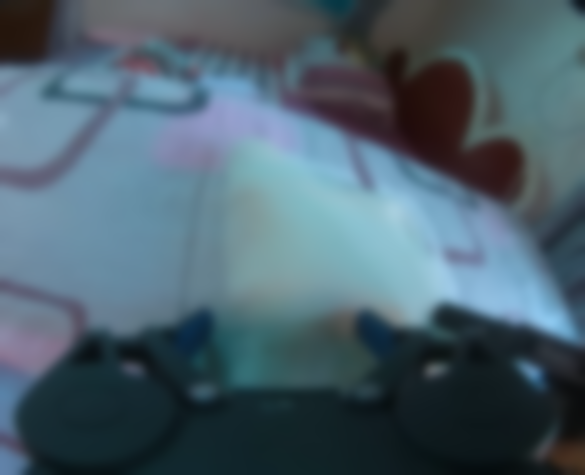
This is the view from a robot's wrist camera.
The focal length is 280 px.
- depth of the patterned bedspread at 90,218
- 161 millimetres
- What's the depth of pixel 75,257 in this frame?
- 139 millimetres
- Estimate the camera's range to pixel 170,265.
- 168 millimetres
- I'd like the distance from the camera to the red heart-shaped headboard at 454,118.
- 1014 millimetres
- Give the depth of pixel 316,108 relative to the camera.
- 1132 millimetres
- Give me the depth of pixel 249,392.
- 60 millimetres
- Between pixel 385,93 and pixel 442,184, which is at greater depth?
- pixel 385,93
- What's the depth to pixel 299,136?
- 342 millimetres
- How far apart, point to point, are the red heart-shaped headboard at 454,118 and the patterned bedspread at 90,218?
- 1336 millimetres
